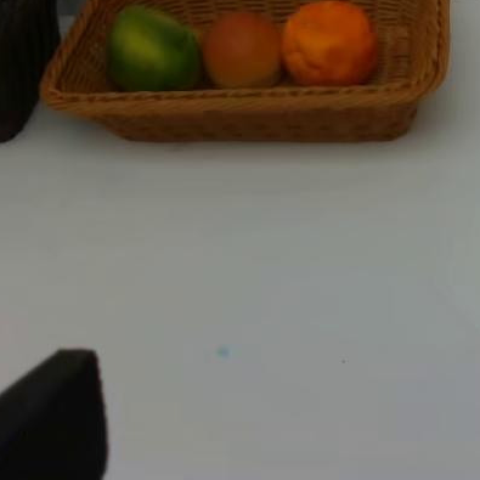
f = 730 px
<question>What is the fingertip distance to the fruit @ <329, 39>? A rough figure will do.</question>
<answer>17 inches</answer>
